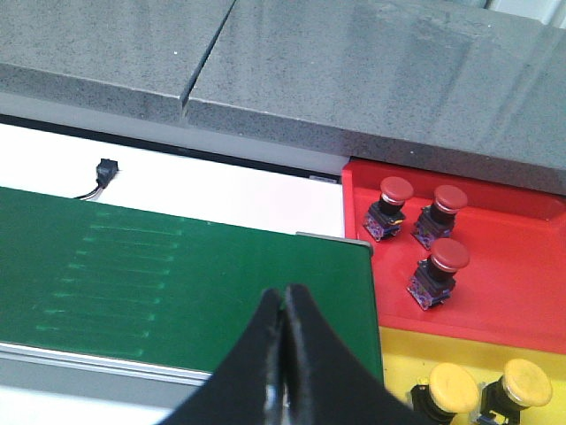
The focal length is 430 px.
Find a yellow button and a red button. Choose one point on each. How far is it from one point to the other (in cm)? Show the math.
Yellow button: pixel (453, 387), depth ≈ 33.0 cm
Red button: pixel (451, 256), depth ≈ 42.7 cm
Difference across the image ≈ 9.4 cm
Depth difference = 42.7 − 33.0 = 9.7 cm
Distance = √(difference across the image² + depth difference²) = √(9.4² + 9.7²) = 13.5 cm
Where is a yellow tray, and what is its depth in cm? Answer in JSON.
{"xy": [411, 353], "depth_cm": 42.4}
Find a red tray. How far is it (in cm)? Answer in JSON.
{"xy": [508, 301], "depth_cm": 49.5}
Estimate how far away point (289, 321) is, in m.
0.09
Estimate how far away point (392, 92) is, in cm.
62.5
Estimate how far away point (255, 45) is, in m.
0.66
